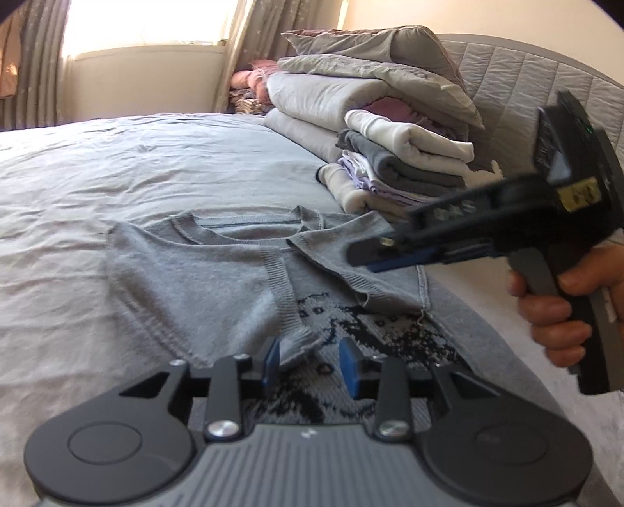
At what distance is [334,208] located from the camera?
0.440 m

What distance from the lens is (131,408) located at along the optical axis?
6.1 centimetres

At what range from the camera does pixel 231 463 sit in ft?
0.162

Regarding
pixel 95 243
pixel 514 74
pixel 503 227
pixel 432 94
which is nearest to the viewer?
pixel 503 227

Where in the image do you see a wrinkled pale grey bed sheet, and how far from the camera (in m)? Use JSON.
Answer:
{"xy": [117, 164], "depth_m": 0.453}

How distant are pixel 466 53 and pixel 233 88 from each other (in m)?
1.594

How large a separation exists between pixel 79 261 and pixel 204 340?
16.8cm

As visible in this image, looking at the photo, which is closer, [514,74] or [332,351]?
[332,351]

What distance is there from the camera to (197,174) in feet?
1.502

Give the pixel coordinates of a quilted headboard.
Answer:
[527, 70]

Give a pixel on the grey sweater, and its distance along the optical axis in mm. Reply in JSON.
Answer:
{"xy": [218, 281], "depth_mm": 244}

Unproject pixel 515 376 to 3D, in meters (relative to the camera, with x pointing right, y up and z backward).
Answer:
(0.197, -0.096, -0.212)

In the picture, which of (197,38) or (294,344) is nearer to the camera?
(294,344)

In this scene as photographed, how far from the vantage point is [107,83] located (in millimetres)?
1404

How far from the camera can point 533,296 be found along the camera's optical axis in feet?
0.433

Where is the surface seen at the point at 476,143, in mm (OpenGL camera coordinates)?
(568, 444, -790)

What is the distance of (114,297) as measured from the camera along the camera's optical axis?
19.8 cm

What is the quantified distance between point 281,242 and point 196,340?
0.165 m

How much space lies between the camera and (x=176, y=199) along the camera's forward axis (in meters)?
0.366

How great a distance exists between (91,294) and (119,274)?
3.3 cm
